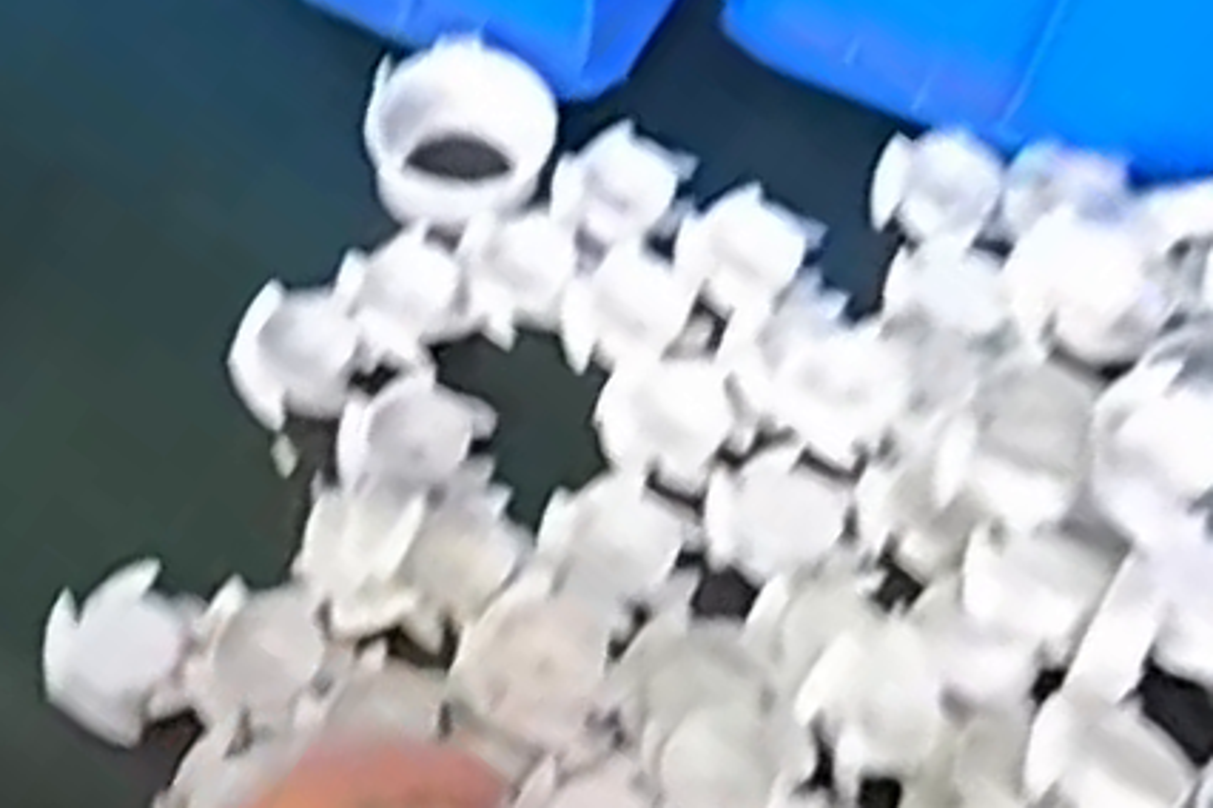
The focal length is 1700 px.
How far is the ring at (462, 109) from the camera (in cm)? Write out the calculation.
Edges: (363, 132), (556, 132)
Actual size ≈ 5.8 cm
Apparent size = 556 - 363 = 193 px
Depth = focal length · actual size / apparent size = 1700 · 5.8 / 193 = 51.1 cm
